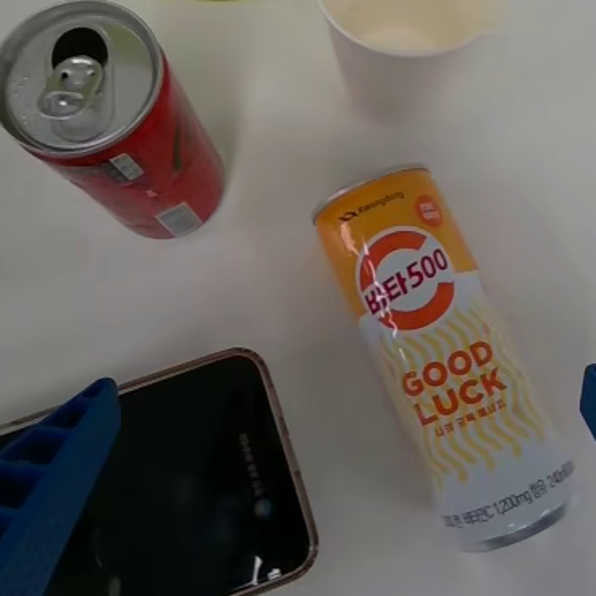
If my eyes are on the orange-and-white can at (486, 448) and I'm where the camera is, should I glance right or left to spot the black smartphone at (199, 486)? Left.
Answer true or false: the orange-and-white can at (486, 448) is to the left of the black smartphone at (199, 486). False.
